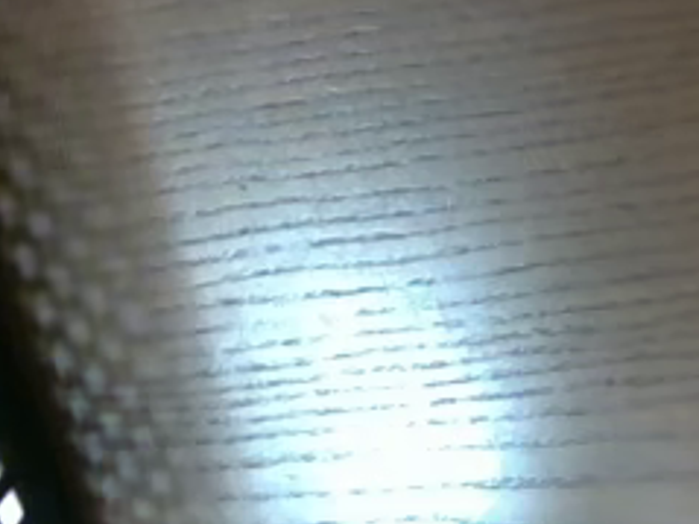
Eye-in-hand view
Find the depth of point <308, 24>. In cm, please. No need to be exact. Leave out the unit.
19

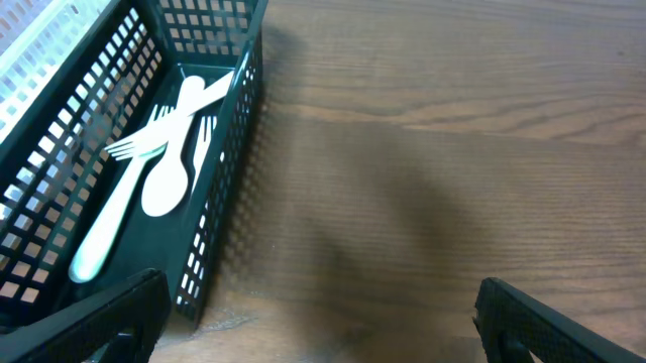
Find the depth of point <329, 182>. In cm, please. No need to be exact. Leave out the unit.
28

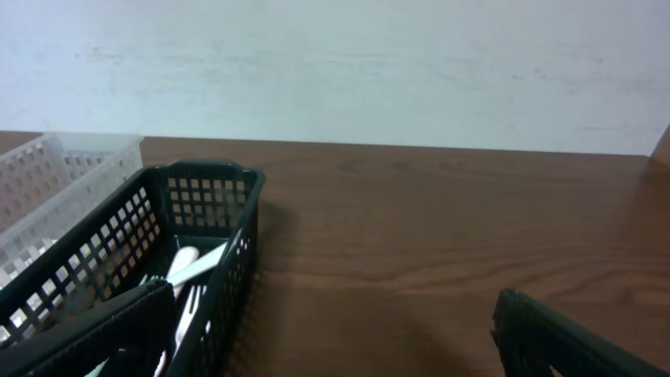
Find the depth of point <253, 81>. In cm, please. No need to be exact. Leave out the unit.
56

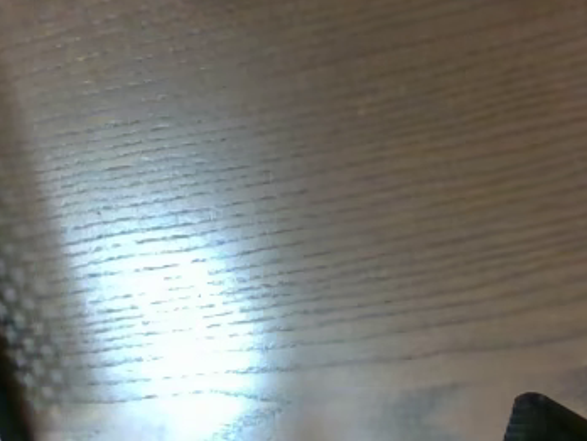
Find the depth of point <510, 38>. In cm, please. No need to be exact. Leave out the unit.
19

